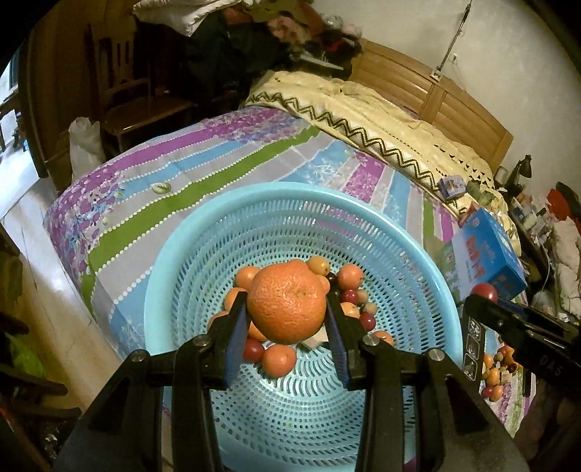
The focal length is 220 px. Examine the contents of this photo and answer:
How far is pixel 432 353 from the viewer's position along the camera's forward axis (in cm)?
6.4

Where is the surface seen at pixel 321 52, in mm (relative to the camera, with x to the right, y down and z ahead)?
(217, -1321, 1124)

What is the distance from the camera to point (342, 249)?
0.344 meters

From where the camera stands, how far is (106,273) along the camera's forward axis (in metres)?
0.226

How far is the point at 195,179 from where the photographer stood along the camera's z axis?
1.294 ft

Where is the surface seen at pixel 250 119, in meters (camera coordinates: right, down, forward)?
(-0.132, -0.410, 0.660)

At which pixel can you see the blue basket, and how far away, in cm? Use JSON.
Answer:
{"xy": [413, 252], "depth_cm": 28.7}

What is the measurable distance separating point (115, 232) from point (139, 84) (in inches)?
43.04

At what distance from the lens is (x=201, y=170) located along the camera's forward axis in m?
0.417

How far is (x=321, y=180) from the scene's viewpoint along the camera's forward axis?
20.27 inches

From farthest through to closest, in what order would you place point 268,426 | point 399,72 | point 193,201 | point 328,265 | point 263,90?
1. point 399,72
2. point 263,90
3. point 193,201
4. point 328,265
5. point 268,426

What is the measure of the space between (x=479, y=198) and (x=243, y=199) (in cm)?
100.7

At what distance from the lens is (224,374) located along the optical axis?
63 mm

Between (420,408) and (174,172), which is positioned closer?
(420,408)

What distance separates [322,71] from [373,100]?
0.459m

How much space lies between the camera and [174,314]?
16.5 centimetres

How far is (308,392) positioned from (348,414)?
6.0 cm

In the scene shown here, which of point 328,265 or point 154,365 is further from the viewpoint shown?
point 328,265
